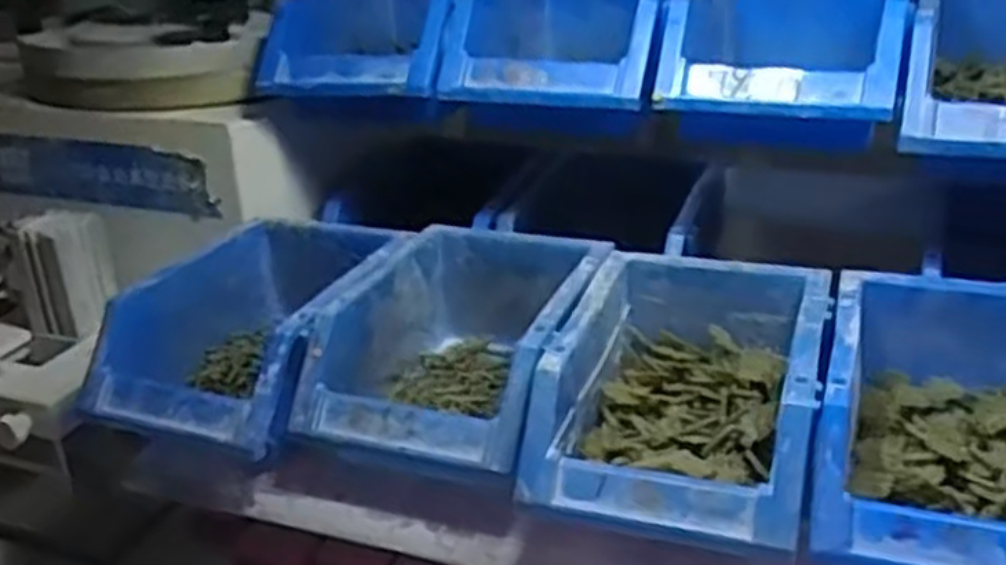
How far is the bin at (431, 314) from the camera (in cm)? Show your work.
Endpoints: (290, 430), (611, 245)
True size ≈ 20.8 cm
Size in the image = √((611 − 290)² + (430 − 245)²) = 370 px
Focal length ≈ 1000 px
Depth = focal length × true size ÷ size in the image = 1000 × 20.8 ÷ 370 = 56.2 cm
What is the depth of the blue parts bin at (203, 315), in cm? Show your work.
Endpoints: (79, 408), (408, 234)
True size ≈ 21.6 cm
Size in the image = √((408 − 79)² + (408 − 234)²) = 372 px
Depth = focal length × true size ÷ size in the image = 1000 × 21.6 ÷ 372 = 58.1 cm
